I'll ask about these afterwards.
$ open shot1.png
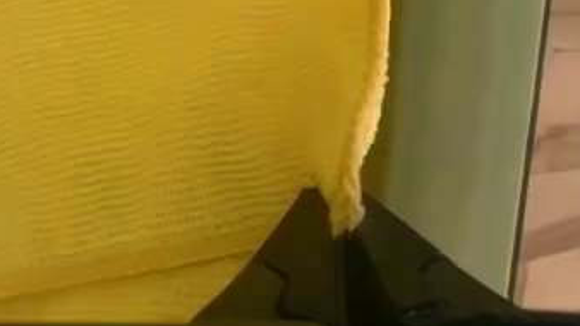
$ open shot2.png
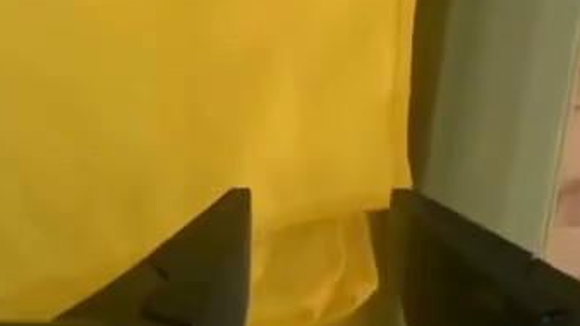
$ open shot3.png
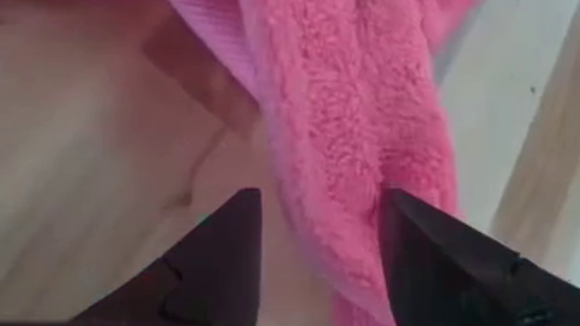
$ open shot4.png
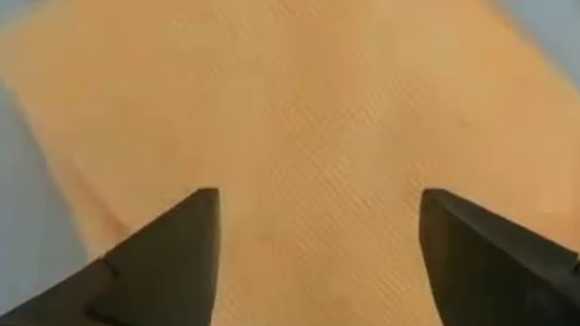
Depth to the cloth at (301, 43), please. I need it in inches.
~6.6 in

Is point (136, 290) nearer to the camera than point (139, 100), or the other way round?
Point (136, 290)

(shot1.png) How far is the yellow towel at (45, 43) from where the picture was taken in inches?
~5.0 in

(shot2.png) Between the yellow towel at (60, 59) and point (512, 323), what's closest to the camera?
Point (512, 323)

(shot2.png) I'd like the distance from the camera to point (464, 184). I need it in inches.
~7.7 in

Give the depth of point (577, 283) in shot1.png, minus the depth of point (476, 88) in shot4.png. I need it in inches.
5.1 in

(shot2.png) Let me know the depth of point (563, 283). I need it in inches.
~2.8 in

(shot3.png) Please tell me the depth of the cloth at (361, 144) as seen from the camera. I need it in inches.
~5.3 in

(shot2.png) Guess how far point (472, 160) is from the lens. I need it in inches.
~7.6 in

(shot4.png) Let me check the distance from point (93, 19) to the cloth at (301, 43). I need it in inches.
~2.4 in

